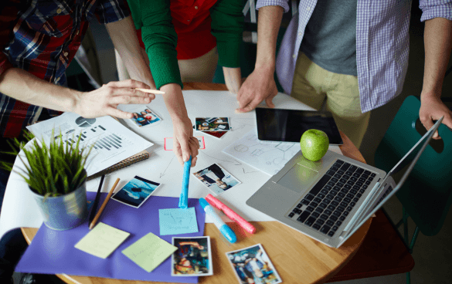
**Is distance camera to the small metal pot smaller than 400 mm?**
Nope.

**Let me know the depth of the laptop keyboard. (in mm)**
807 mm.

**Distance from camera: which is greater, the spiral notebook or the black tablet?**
The black tablet.

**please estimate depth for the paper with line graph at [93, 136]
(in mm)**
942 mm.

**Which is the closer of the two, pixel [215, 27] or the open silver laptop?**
The open silver laptop.

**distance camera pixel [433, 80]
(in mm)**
1083 mm.

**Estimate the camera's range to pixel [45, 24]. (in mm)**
948 mm.

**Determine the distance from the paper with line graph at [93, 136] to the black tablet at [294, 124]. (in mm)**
549 mm.

